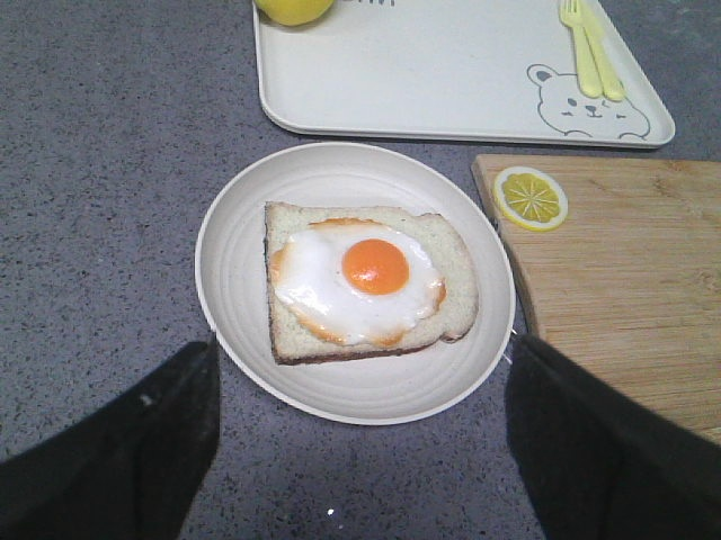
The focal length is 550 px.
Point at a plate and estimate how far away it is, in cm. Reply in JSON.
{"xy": [409, 387], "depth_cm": 32.2}
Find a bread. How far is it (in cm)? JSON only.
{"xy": [296, 345], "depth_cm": 30.9}
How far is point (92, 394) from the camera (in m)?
0.289
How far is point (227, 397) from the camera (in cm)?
30.2
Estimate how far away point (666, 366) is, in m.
0.359
